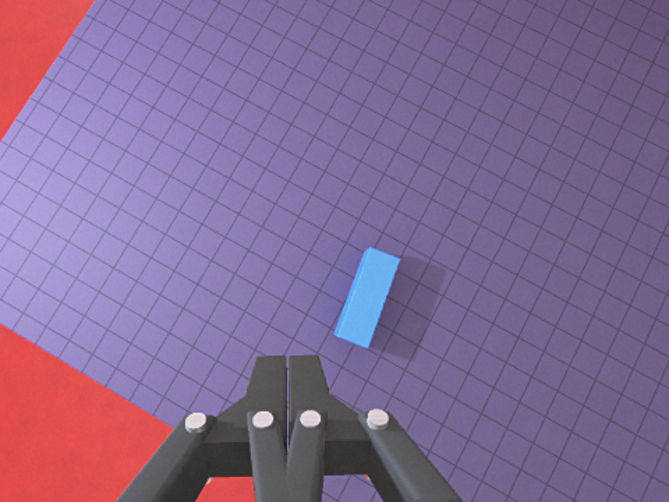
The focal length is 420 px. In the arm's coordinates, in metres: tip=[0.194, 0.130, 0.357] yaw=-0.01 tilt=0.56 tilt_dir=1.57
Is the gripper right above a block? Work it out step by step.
Block: at (367, 297)
Where the gripper would land: (292, 320)
Offset right in the picture ~ 0.075 m
Offset up in the picture ~ 0.023 m
Picture right, in the arm's axes = (cos(yaw), sin(yaw)) = (cos(-0.01), sin(-0.01)) = (1.000, -0.010)
Picture up, in the arm's axes = (-sin(yaw), cos(yaw)) = (0.010, 1.000)
Move = offset right * picture right + offset up * picture up = 0.075 * (1.000, -0.010) + 0.023 * (0.010, 1.000) = (0.075, 0.022) m
Target = tip + move = (0.194, 0.130) + (0.075, 0.022) = (0.269, 0.152) m
Distance to move = sqrt(0.075**2 + 0.022**2) = 0.078 m
Lined up (within 0.02 m)? 0.078 >= 0.02, so no
